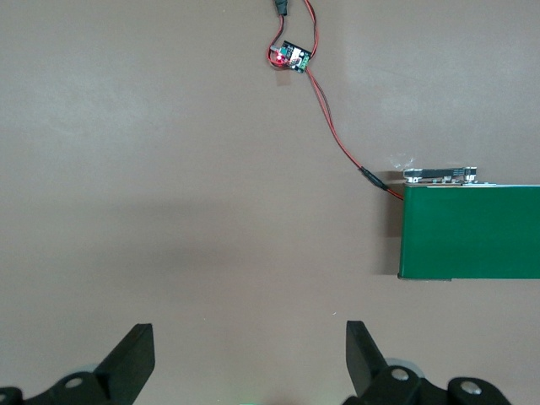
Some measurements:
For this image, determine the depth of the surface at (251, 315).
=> Roughly 62.8 centimeters.
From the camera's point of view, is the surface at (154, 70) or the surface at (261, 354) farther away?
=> The surface at (261, 354).
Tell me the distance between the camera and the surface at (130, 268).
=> Roughly 62.3 centimeters.
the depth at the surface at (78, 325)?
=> Roughly 65.3 centimeters.
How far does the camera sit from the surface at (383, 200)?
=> Roughly 57.3 centimeters.
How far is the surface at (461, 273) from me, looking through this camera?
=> Roughly 51.5 centimeters.
